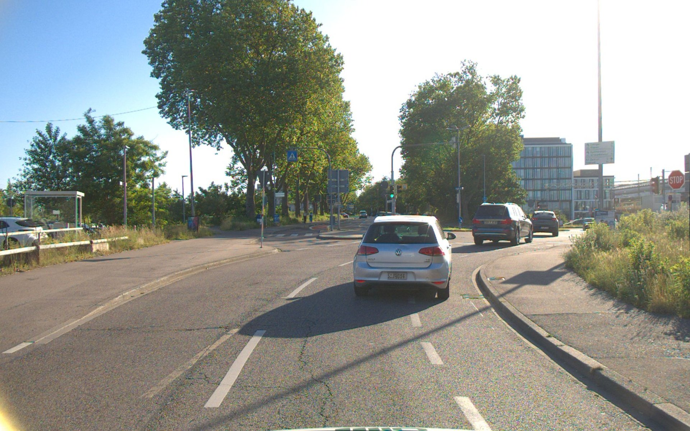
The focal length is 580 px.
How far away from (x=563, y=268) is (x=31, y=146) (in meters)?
28.1

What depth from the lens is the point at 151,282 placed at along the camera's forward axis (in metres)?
12.6

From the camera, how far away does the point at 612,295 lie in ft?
31.7

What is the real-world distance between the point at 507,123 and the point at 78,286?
242 ft

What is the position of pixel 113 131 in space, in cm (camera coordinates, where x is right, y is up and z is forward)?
(-1341, 430, 3274)

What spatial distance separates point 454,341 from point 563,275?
6.34 metres

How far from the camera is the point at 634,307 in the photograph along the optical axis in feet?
28.0

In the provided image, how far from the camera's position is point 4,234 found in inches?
792

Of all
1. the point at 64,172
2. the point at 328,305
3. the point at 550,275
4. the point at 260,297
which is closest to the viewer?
the point at 328,305

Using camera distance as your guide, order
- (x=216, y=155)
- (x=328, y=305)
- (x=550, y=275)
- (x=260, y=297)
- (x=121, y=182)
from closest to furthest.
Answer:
(x=328, y=305), (x=260, y=297), (x=550, y=275), (x=121, y=182), (x=216, y=155)

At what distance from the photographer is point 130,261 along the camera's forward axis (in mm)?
18089

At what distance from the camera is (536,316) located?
8186 millimetres

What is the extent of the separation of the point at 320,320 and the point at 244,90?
43.6m

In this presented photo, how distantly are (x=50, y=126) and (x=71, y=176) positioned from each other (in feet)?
9.52

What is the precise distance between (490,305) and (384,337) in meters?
3.28

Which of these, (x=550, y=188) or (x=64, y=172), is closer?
(x=64, y=172)

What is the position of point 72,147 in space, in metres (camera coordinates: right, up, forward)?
(-14.80, 3.30, 30.92)

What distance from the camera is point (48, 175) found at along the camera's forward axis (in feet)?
99.0

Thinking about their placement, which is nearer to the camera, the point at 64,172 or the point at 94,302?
the point at 94,302

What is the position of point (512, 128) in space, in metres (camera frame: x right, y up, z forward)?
(21.17, 10.36, 75.85)

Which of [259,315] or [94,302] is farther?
[94,302]

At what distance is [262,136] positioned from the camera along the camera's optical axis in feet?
196

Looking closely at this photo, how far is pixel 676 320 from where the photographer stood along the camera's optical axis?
7.65 meters
